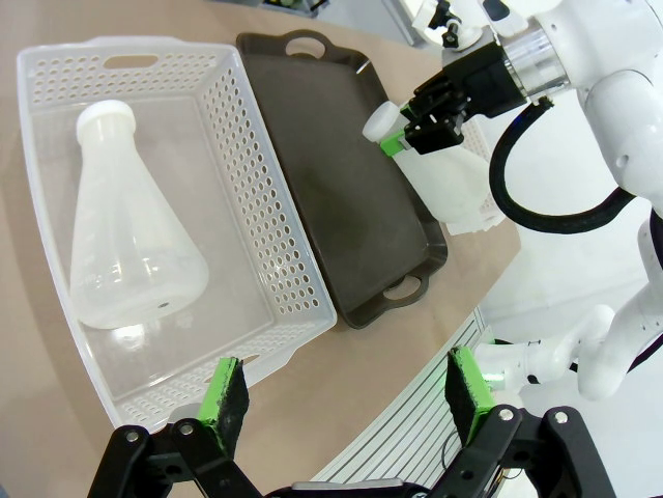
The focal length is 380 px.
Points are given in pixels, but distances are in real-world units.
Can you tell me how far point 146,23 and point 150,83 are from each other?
0.111 meters

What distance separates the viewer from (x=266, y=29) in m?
0.466

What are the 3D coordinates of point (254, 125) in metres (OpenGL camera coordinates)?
(-0.071, 0.121, -0.331)

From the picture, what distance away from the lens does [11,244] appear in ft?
0.722

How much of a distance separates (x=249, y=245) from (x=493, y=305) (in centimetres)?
166.4

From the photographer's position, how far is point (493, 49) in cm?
29.3

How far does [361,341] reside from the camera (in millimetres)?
463

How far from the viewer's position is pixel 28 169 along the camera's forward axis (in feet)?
0.595

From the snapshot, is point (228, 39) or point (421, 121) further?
point (228, 39)

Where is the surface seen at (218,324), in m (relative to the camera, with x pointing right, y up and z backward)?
(-0.106, -0.065, -0.337)

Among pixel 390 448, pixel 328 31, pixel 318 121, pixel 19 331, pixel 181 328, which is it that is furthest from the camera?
pixel 390 448

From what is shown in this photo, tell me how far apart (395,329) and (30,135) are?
47.6 centimetres

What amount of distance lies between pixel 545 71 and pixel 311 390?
40.3cm

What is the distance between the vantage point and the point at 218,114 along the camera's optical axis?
0.353m

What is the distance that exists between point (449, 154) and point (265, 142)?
22.6 cm

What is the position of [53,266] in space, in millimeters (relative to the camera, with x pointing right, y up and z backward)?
(-170, -7, -185)

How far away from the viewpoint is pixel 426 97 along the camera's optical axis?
37.0 centimetres

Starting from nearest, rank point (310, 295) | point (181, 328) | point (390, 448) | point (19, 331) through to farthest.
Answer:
point (19, 331)
point (181, 328)
point (310, 295)
point (390, 448)

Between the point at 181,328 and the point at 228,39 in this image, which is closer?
the point at 181,328

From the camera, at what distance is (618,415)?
1.306 metres

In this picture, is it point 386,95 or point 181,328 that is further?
point 386,95

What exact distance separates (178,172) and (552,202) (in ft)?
4.967

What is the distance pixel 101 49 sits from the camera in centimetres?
22.5
